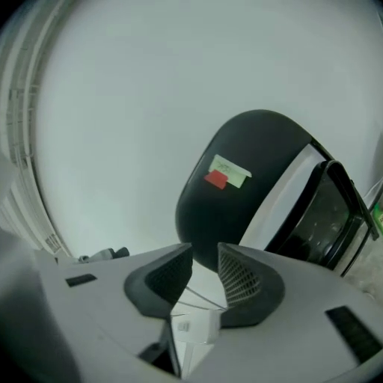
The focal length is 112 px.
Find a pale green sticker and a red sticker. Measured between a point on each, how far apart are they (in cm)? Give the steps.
Pale green sticker: at (231, 171), depth ≈ 25.2 cm
Red sticker: at (218, 178), depth ≈ 25.7 cm
Difference in the image plane ≈ 3.5 cm
Depth difference = 25.7 - 25.2 = 0.5 cm
Total distance = √(difference in the image plane² + depth difference²) = √(3.5² + 0.5²) = 3.5 cm
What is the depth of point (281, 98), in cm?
22.2
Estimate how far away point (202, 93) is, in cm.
25.0
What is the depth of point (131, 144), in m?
0.326
